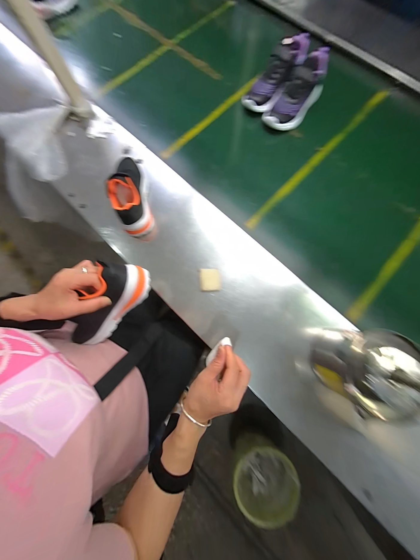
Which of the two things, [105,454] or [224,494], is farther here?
[224,494]

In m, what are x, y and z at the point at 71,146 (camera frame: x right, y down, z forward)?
(-0.428, -0.411, 0.558)

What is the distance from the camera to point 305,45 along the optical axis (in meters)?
0.555

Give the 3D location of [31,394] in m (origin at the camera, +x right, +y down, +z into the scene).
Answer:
(-0.216, 0.138, 0.217)

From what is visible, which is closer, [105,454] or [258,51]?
[105,454]

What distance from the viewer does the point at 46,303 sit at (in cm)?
28.5

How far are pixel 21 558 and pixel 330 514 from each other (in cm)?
160.6

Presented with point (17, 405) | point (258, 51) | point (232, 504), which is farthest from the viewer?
point (232, 504)

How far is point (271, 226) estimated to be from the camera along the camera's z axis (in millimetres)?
523

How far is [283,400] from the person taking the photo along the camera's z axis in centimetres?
38.7

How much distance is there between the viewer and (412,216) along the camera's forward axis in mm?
509

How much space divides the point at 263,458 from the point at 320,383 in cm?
84.6

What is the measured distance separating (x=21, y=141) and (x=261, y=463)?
1.611 m

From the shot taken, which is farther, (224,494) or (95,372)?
(224,494)

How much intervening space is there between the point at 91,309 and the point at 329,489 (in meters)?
1.701

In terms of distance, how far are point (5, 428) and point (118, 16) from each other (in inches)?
54.66

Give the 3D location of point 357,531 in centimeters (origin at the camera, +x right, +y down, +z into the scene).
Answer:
(81.8, 139.4, 100.1)

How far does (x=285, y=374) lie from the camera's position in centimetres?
41.2

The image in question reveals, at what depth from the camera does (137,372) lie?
38.2 centimetres

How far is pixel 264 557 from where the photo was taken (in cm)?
101.2

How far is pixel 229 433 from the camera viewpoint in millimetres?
1108

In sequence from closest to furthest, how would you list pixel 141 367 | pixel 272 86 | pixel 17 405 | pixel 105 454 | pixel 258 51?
pixel 17 405, pixel 105 454, pixel 141 367, pixel 272 86, pixel 258 51

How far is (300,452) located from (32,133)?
2.070 m
